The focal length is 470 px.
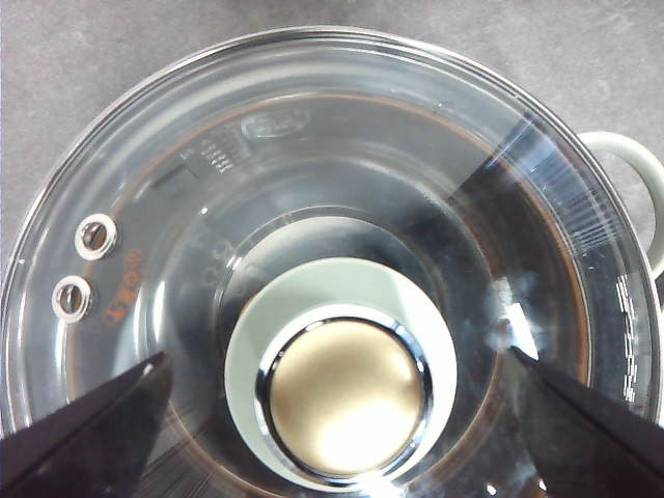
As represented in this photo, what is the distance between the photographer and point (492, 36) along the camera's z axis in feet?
1.068

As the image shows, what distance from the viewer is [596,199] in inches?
7.25

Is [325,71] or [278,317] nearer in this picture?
[278,317]

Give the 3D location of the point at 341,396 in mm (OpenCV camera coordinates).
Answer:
(-1, 38, 120)

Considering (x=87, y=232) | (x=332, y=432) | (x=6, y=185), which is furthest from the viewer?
(x=6, y=185)

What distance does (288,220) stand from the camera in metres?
0.260

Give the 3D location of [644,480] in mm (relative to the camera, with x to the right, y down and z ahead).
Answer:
(45, 35, 70)

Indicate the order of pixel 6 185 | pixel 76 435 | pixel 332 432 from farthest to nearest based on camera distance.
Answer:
pixel 6 185, pixel 332 432, pixel 76 435

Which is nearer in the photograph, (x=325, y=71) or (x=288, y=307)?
(x=288, y=307)

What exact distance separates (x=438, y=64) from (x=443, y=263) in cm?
11.8

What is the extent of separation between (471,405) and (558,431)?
17.8 centimetres

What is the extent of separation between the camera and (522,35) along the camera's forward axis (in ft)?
1.070

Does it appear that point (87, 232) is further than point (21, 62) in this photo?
No

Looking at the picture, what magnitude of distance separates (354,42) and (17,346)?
0.167 meters

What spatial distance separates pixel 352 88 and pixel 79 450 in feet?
0.500

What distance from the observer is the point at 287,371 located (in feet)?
0.391

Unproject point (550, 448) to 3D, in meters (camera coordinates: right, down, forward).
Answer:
(0.039, 0.038, 0.091)

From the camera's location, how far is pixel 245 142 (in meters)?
0.200

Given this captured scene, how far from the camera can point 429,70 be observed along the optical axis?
0.180 metres

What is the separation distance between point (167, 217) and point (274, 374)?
108mm

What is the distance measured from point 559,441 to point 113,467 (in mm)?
82

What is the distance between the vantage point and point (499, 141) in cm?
19.2

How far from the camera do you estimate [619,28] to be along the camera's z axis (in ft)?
1.076
